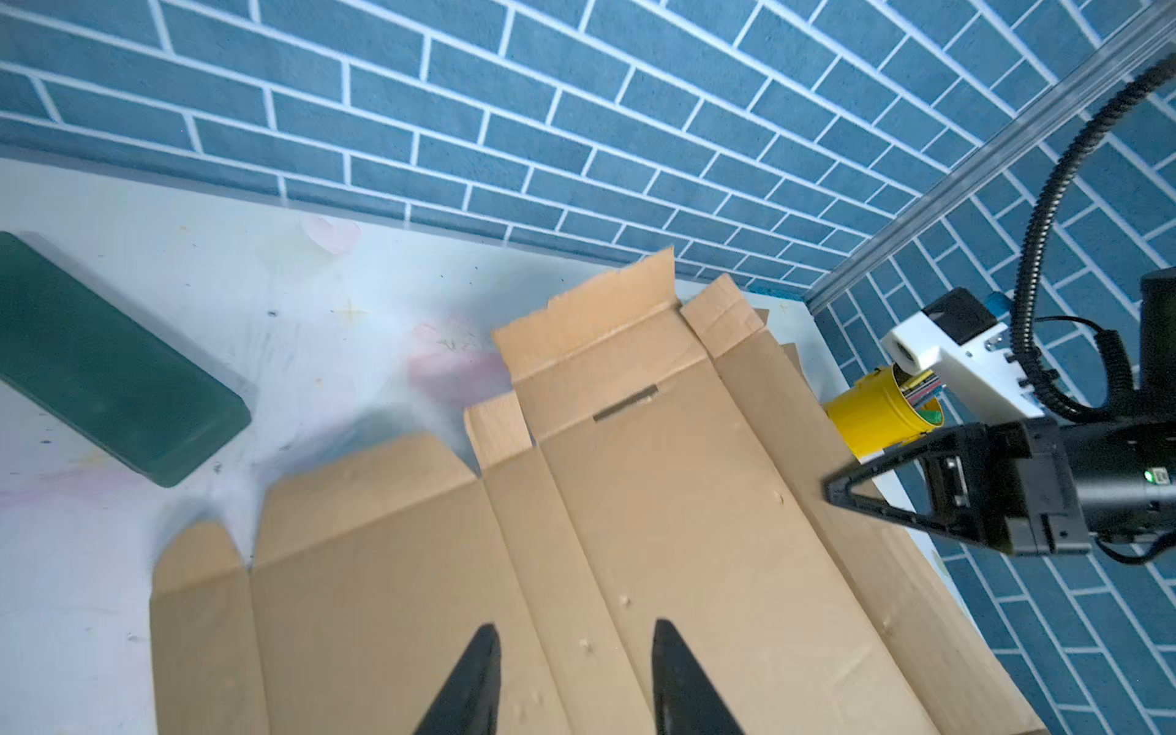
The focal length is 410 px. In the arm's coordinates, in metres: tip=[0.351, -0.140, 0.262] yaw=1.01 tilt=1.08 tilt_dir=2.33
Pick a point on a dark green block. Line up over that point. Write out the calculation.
Dark green block: pixel (83, 361)
Where the gripper would land: (418, 666)
Offset right in the image ≈ -0.240 m
Offset up in the image ≈ 0.162 m
Image right, in the arm's axes = (cos(yaw), sin(yaw)) = (cos(1.01), sin(1.01)) = (0.532, 0.847)
Image up, in the arm's axes = (-sin(yaw), cos(yaw)) = (-0.847, 0.532)
Move = offset right × image right + offset up × image up = -0.240 × (0.532, 0.847) + 0.162 × (-0.847, 0.532) = (-0.265, -0.117) m
New position = tip + move = (0.351, -0.140) + (-0.265, -0.117) = (0.086, -0.257) m
Distance to move = √((-0.265)² + (-0.117)²) = 0.290 m
Already lined up (within 0.02 m)? 0.290 ≥ 0.02, so no
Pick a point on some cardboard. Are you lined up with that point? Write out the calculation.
Cardboard: pixel (655, 511)
Where the gripper would land: (418, 666)
Offset right in the image ≈ 0.144 m
Offset up in the image ≈ 0.092 m
Image right, in the arm's axes = (cos(yaw), sin(yaw)) = (cos(1.01), sin(1.01)) = (0.532, 0.847)
Image up, in the arm's axes = (-sin(yaw), cos(yaw)) = (-0.847, 0.532)
Move = offset right × image right + offset up × image up = 0.144 × (0.532, 0.847) + 0.092 × (-0.847, 0.532) = (-0.001, 0.171) m
New position = tip + move = (0.351, -0.140) + (-0.001, 0.171) = (0.350, 0.031) m
Distance to move = √((-0.001)² + 0.171²) = 0.171 m
Lined up (within 0.02 m)? 0.171 ≥ 0.02, so no
